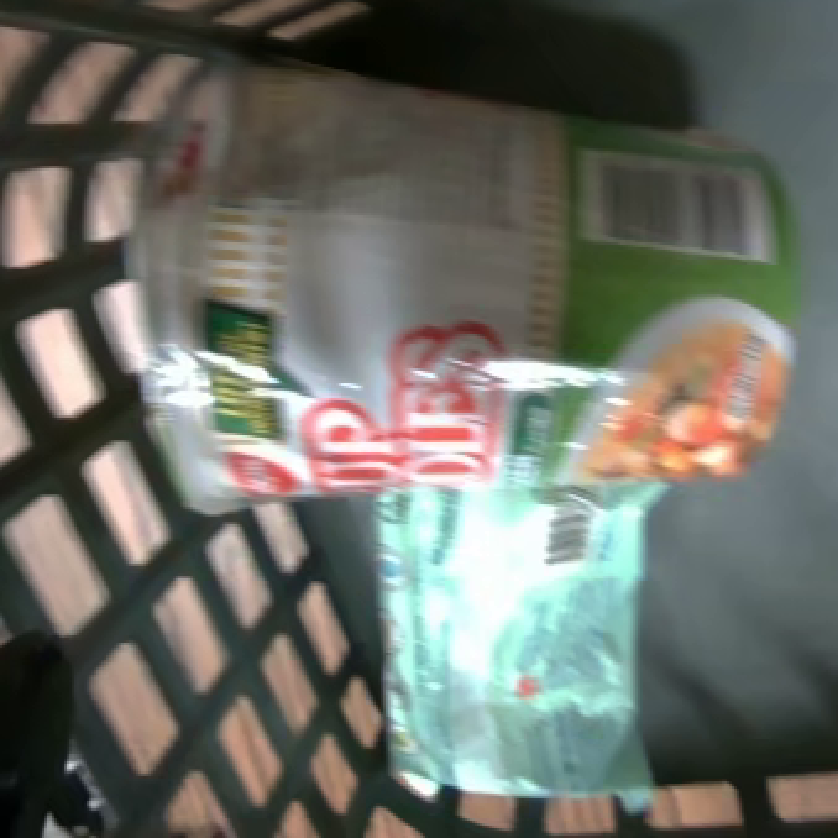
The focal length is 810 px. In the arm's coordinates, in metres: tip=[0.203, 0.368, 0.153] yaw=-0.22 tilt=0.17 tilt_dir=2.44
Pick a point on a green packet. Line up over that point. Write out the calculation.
Green packet: pixel (507, 562)
Where the gripper would land: (491, 463)
Offset right in the image ≈ 0.001 m
Offset up in the image ≈ -0.047 m
Image right, in the arm's axes = (cos(yaw), sin(yaw)) = (cos(-0.22), sin(-0.22)) = (0.976, -0.218)
Image up, in the arm's axes = (-sin(yaw), cos(yaw)) = (0.218, 0.976)
Move = offset right × image right + offset up × image up = 0.001 × (0.976, -0.218) + (-0.047) × (0.218, 0.976) = (-0.009, -0.046) m
New position = tip + move = (0.203, 0.368) + (-0.009, -0.046) = (0.194, 0.322) m
Distance to move = √((-0.009)² + (-0.046)²) = 0.047 m
Lined up before moving (within 0.02 m)? 0.047 ≥ 0.02, so no
